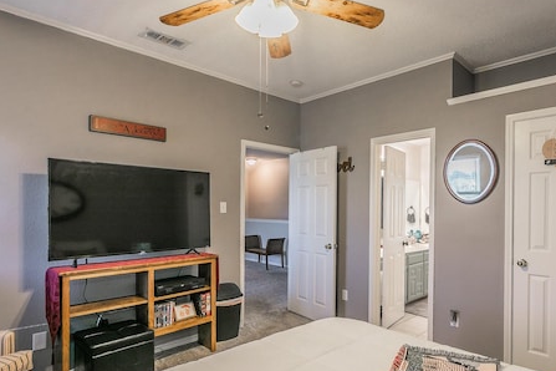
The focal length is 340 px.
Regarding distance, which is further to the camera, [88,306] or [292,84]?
[292,84]

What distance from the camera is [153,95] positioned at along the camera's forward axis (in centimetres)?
342

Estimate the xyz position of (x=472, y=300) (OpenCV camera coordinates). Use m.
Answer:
(1.76, 1.04, 2.81)

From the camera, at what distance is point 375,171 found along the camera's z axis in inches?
145

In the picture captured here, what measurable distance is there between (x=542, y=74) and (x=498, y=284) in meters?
1.97

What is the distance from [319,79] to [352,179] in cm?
119

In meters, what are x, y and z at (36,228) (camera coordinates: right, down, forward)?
(-1.81, 0.34, 2.79)

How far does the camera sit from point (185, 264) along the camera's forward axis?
3104 millimetres

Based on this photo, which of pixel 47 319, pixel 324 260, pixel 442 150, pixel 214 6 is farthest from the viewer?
pixel 324 260

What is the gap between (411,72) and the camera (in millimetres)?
3416

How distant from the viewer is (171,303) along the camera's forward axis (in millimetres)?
3042

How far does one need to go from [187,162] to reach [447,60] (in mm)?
2708

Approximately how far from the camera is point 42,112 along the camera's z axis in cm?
288

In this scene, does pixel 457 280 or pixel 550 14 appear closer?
pixel 550 14

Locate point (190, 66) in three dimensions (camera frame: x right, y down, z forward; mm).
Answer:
(-843, -1176, 3640)

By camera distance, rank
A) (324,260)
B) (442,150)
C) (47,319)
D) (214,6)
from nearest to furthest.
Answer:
(214,6), (47,319), (442,150), (324,260)

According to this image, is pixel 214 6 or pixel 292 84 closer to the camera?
pixel 214 6

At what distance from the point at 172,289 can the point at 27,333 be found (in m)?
1.02

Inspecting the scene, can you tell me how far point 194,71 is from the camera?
368 cm

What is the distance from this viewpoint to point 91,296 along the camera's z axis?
2.89 m

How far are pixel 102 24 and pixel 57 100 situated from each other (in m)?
0.69

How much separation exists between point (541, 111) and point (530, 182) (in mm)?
559

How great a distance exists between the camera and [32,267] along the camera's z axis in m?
2.75
